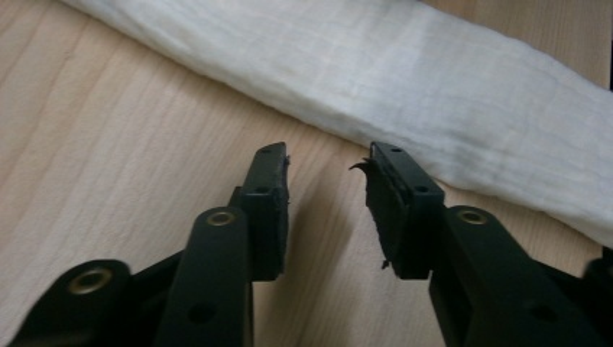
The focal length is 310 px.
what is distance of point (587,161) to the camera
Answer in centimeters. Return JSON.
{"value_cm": 12.2}
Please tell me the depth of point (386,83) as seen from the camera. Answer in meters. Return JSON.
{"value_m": 0.127}
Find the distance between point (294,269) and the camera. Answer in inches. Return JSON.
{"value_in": 4.4}
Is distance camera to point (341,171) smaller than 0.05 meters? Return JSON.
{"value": false}
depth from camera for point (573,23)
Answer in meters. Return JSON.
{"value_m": 0.177}
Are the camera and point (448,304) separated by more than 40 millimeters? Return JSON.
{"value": true}
